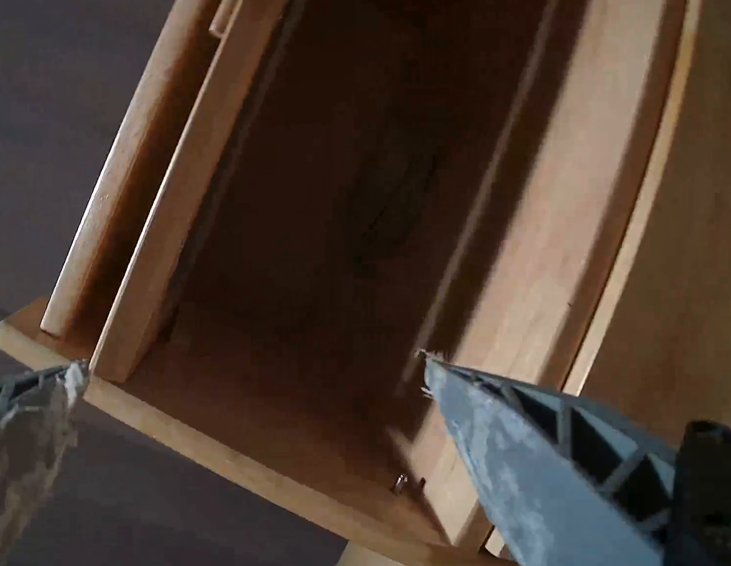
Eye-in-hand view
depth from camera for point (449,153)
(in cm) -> 36.0 cm.
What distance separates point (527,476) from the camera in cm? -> 8.2 cm.
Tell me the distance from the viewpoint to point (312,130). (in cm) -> 50.7 cm.
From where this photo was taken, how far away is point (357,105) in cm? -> 52.1 cm.
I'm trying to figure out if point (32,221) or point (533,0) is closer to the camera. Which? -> Point (533,0).
